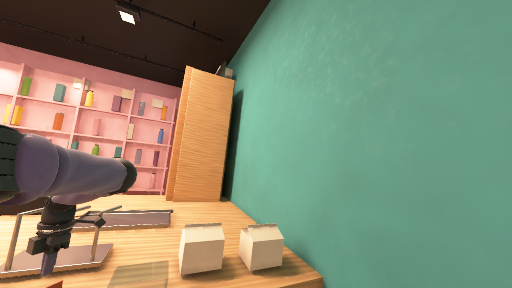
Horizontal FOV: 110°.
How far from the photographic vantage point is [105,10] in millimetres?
2356

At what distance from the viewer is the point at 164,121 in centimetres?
394.5

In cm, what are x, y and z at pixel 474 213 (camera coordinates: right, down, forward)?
(58.2, 18.5, 47.8)

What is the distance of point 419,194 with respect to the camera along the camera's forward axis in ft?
1.923

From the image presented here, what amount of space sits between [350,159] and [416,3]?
2.097ft

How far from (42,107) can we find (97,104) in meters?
0.782

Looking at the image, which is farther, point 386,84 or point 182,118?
point 182,118

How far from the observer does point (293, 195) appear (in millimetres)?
1153

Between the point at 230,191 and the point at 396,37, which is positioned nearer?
the point at 396,37

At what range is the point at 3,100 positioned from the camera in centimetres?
303.9

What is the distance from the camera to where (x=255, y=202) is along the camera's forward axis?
1610 millimetres

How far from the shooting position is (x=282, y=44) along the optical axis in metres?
1.571

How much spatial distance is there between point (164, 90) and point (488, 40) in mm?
5266

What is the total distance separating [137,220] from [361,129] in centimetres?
154.3

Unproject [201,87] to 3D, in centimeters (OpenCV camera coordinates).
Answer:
(-63.2, -65.5, 208.2)

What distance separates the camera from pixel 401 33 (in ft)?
2.313

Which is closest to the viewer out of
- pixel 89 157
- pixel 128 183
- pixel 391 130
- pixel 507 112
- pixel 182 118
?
pixel 89 157

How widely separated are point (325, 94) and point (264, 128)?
0.719m

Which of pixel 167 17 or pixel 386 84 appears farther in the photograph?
pixel 167 17

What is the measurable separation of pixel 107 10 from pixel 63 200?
3055 millimetres

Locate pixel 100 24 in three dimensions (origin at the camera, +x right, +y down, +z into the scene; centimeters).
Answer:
(-228.7, -175.8, 264.1)

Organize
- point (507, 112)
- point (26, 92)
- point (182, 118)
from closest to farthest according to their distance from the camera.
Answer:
point (507, 112) < point (182, 118) < point (26, 92)

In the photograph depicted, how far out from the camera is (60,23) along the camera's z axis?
2716 mm
